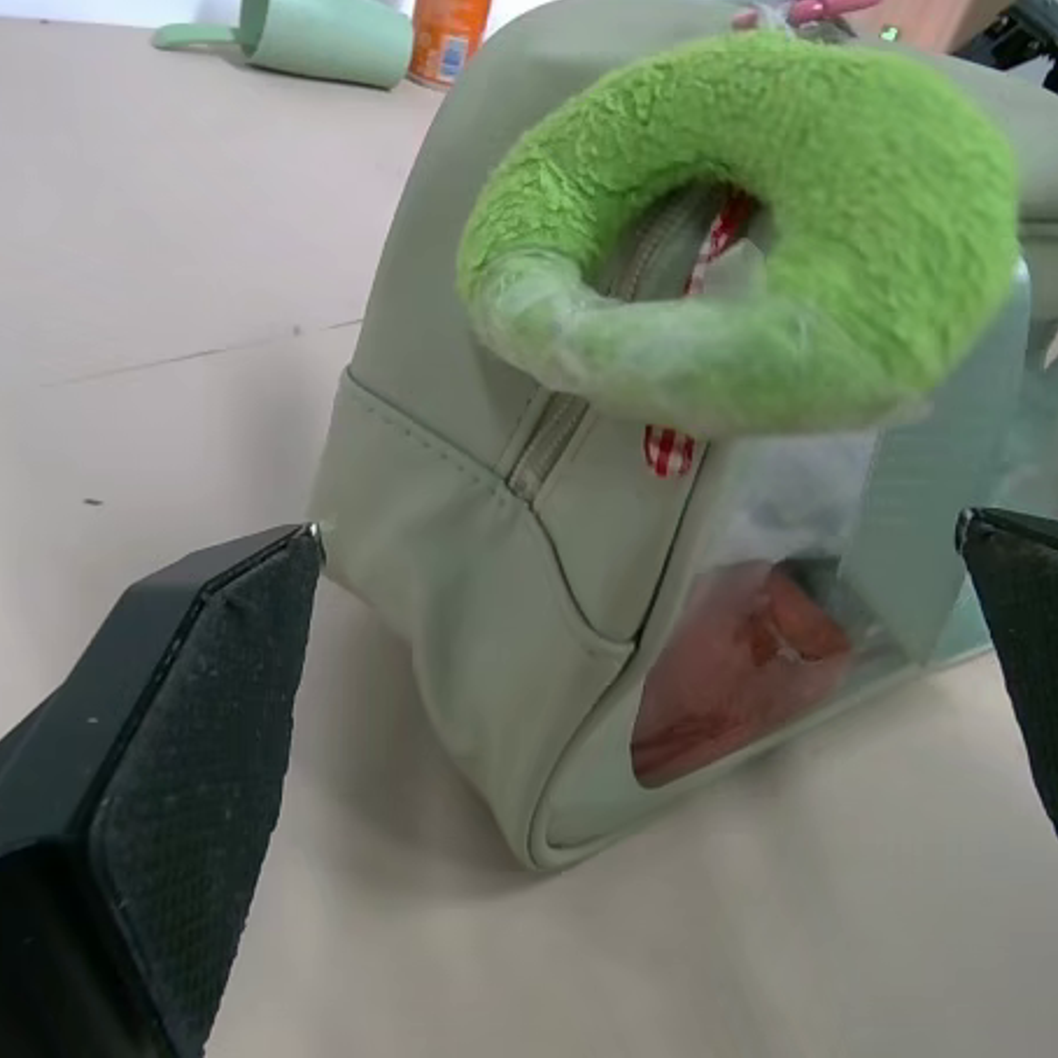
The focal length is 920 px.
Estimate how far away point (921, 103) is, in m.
0.102
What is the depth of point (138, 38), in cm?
58.0
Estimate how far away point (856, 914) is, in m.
0.207
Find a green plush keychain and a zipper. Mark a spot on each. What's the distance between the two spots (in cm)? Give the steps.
Green plush keychain: at (884, 178), depth ≈ 10.0 cm
Zipper: at (527, 469), depth ≈ 15.1 cm
Difference across the image ≈ 5.1 cm
Depth difference = 15.1 - 10.0 = 5.1 cm
Distance = √(difference across the image² + depth difference²) = √(5.1² + 5.1²) = 7.2 cm
